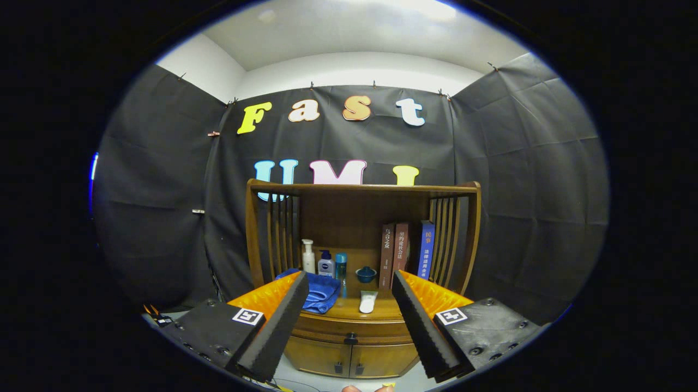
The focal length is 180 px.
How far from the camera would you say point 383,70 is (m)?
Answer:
~1.35 m.
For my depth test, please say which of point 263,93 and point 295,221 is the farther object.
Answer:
Point 263,93.
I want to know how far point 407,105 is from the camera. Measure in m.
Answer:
~1.25 m.
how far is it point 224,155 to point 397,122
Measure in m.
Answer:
~1.52 m.
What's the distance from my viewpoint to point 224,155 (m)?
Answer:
~1.24 m.
